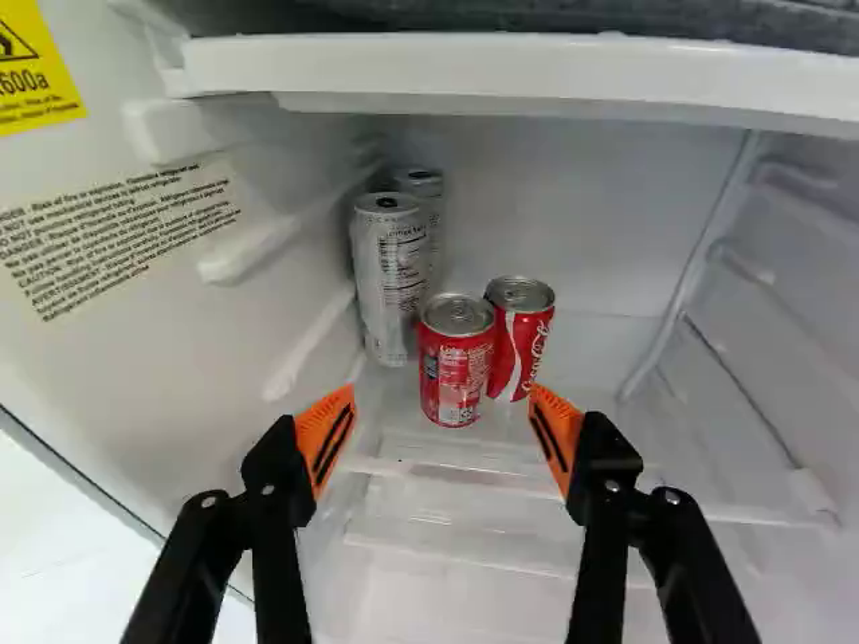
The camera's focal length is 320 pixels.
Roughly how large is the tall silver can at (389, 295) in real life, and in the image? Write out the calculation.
True size ≈ 16.1 cm
Edges: (389, 192), (389, 365)
Apparent size = 365 - 192 = 173 px
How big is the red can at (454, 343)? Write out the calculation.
True size ≈ 10.8 cm
Edges: (441, 424), (463, 295)
Apparent size = √((463 - 441)² + (424 - 295)²) = 131 px
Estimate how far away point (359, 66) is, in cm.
10.4
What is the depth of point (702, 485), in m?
0.34
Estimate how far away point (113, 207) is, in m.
0.11
